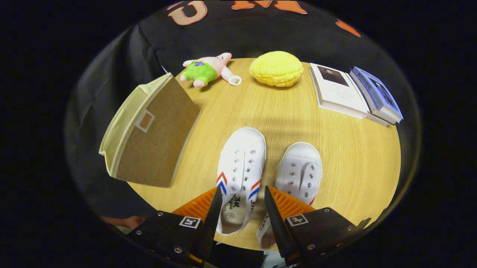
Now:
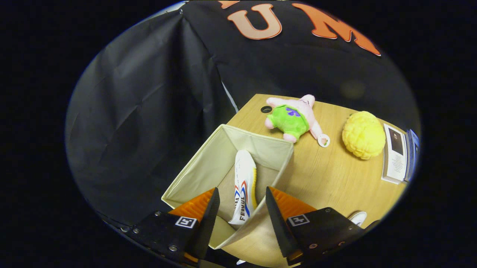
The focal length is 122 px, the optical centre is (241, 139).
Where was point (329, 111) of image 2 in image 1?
[247, 63]
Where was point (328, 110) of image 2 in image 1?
[247, 62]
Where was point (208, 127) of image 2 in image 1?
hidden
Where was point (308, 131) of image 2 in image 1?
[220, 77]
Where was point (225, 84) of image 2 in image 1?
[164, 66]
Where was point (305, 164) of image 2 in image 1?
[215, 102]
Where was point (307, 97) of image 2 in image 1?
[223, 54]
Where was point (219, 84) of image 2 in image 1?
[158, 67]
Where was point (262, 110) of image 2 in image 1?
hidden
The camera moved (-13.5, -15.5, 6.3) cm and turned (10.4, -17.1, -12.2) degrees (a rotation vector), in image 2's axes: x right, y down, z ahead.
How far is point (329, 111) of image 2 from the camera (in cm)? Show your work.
In image 1: (247, 63)
Lens distortion: too large to triangulate
Estimated depth: about 43.3 cm
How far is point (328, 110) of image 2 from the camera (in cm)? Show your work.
In image 1: (247, 62)
Lens distortion: too large to triangulate
Estimated depth: about 43.8 cm
